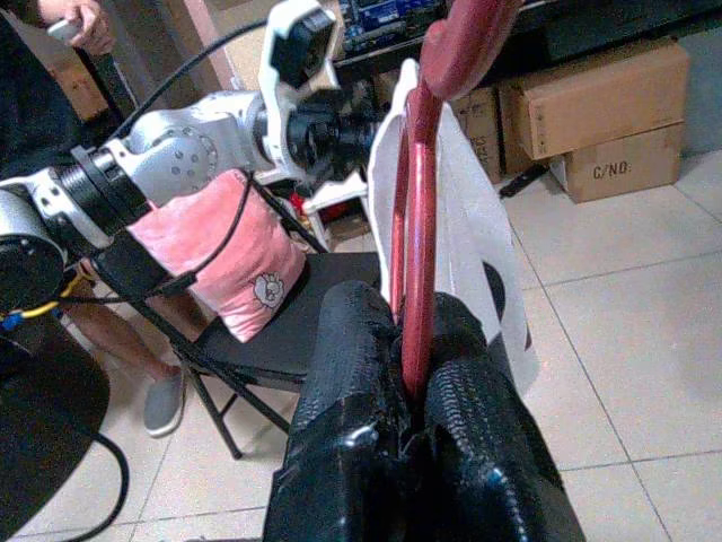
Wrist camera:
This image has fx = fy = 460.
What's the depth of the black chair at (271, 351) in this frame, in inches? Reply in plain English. The estimated depth of the black chair at (271, 351) from the camera is 35 inches.
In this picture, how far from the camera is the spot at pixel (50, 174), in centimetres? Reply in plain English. The spot at pixel (50, 174) appears at a camera distance of 33 centimetres.
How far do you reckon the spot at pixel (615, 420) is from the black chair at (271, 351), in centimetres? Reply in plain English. Taking depth into account, the spot at pixel (615, 420) and the black chair at (271, 351) are 70 centimetres apart.
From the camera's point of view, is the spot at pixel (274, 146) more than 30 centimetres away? Yes.
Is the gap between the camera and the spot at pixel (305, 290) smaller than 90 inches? Yes.
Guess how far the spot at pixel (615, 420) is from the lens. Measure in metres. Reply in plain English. The camera is separated from the spot at pixel (615, 420) by 0.92 metres.
